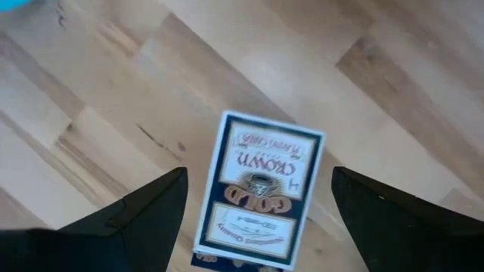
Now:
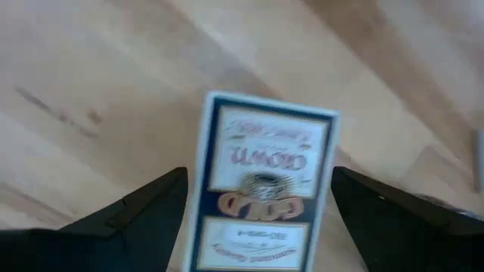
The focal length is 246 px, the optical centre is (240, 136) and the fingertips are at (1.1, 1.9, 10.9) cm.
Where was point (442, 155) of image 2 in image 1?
[469, 197]
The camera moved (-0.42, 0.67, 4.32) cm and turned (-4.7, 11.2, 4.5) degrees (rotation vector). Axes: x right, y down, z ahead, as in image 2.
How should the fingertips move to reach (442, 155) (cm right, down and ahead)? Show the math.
In image 1: (469, 197)
Lens distortion: small
Without the rotation = (469, 197) rotated by (4.7, -11.2, -4.5) degrees = (393, 155)
Disparity in x = 393 - 442 = -49 px
Pixels from centre = 393 - 240 = 153 px
Depth = (focal length · move right - pixels from centre · move ahead) / disparity = (246 · (-0.42) - 153 · 4.32) / (-49) = (-103.32 - 660.96) / (-49) = -764.28 / (-49) = 15.6 cm
Right of the camera ≈ 13.0 cm
Down from the camera ≈ 1.2 cm
From the fingertips = (right, down, depth) - fingertips = (13.0, 1.2, 15.6) - (1.1, 1.9, 10.9) = (11.9, -0.7, 4.7) cm
Between the fingers? no
